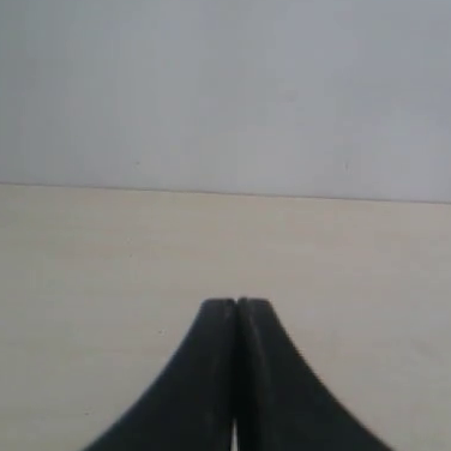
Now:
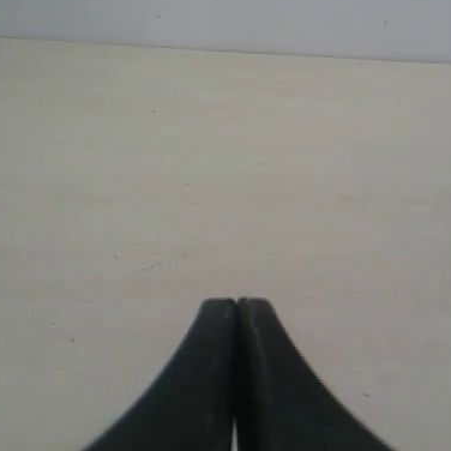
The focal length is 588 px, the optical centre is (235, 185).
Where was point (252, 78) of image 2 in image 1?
[224, 219]
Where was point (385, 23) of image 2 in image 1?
[346, 167]
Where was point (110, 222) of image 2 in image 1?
[84, 374]
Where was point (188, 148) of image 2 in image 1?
[162, 292]
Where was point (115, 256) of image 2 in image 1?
[87, 411]
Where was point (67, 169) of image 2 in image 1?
[43, 318]
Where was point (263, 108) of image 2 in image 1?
[234, 249]
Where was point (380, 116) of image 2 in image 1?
[346, 256]
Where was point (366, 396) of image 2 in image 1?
out of view
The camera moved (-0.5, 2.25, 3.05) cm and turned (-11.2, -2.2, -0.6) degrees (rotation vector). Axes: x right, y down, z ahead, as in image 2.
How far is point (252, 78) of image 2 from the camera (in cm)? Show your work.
In image 1: (224, 219)
Lens distortion: small
Corrected for the turn = (224, 219) rotated by (11.2, 2.2, 0.6) degrees = (247, 103)
Disparity in y = 103 - 78 = 25 px
Pixels from centre = 103 - 185 = -82 px
Depth = (focal length * move down - pixels from centre * move ahead) / disparity = (588 * 2.25 - (-82) * 3.05) / 25 = (1323 - (-250.1)) / 25 = 1573.1 / 25 = 62.9 cm
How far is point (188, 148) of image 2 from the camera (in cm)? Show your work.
In image 1: (162, 292)
Lens distortion: small
Corrected for the turn = (162, 292) rotated by (11.2, 2.2, 0.6) degrees = (185, 175)
Disparity in y = 175 - 148 = 27 px
Pixels from centre = 175 - 185 = -10 px
Depth = (focal length * move down - pixels from centre * move ahead) / disparity = (588 * 2.25 - (-10) * 3.05) / 27 = (1323 - (-30.5)) / 27 = 1353.5 / 27 = 50.1 cm
